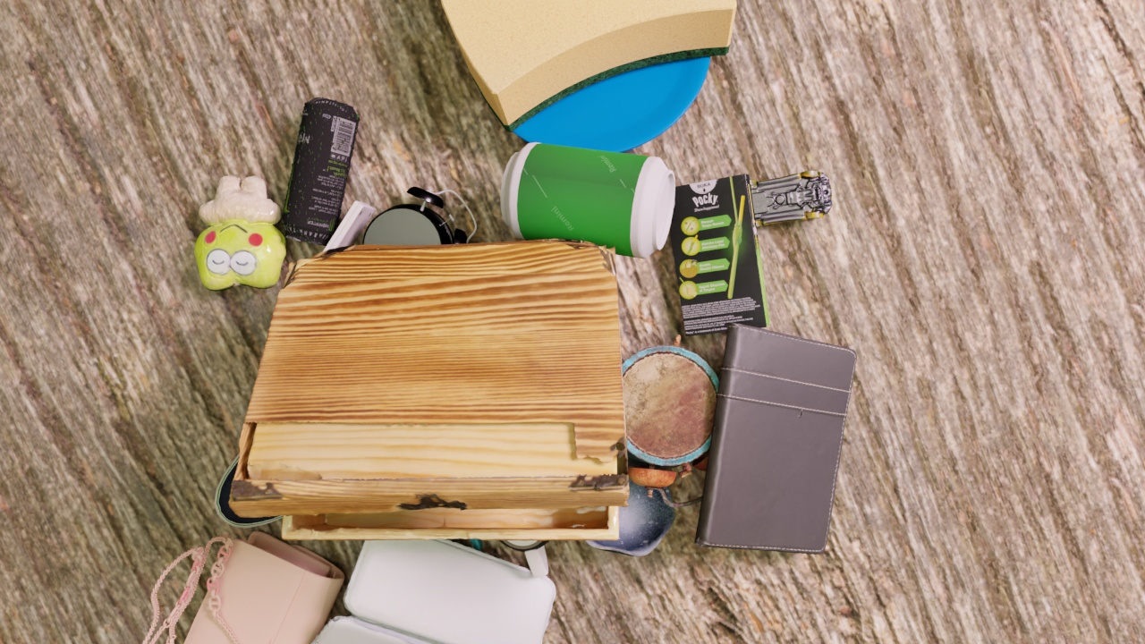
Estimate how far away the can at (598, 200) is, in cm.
72.3
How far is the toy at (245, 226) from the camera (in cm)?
80.6
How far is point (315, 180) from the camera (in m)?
0.77
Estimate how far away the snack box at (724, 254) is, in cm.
80.6
